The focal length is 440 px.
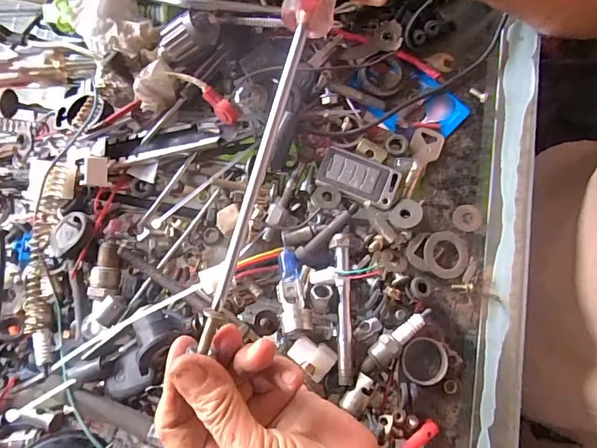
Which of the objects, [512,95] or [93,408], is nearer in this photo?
[93,408]

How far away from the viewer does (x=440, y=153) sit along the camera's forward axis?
33.0 cm

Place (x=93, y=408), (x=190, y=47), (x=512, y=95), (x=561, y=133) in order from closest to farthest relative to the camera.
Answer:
1. (x=93, y=408)
2. (x=190, y=47)
3. (x=512, y=95)
4. (x=561, y=133)

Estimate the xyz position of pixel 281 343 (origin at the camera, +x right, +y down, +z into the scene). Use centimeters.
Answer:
(-1.1, 8.1, 29.6)

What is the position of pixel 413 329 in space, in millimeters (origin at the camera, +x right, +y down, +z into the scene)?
(76, 69, 290)

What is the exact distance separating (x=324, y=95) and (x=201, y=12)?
106mm

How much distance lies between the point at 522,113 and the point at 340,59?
0.148m

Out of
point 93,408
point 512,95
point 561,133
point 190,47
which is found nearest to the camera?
point 93,408

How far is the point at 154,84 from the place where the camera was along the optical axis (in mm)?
306

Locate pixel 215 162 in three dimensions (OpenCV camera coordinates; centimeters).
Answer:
(-6.2, -4.6, 32.8)

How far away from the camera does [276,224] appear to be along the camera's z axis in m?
0.307

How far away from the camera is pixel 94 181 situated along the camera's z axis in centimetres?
31.0

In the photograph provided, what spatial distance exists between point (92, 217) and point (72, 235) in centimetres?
2.1

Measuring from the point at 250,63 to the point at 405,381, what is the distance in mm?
249

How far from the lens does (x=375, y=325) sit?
0.296 metres

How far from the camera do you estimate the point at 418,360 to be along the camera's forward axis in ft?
0.995

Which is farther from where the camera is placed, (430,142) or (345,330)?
(430,142)

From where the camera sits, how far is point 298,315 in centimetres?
27.6

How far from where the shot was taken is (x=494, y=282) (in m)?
0.311

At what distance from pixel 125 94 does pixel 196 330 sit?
0.621 feet

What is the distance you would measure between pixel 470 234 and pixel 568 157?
0.854ft

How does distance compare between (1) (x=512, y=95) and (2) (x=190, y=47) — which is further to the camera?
(1) (x=512, y=95)

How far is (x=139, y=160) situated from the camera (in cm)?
31.6
